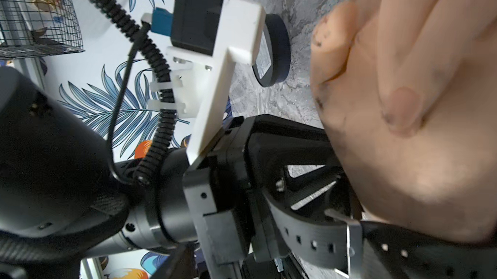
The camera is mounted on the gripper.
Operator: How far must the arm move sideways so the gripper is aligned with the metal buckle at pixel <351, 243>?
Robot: Just about 1.1 inches to the right.
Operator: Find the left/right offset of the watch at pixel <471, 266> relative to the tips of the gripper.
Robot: 2.4 inches to the right.
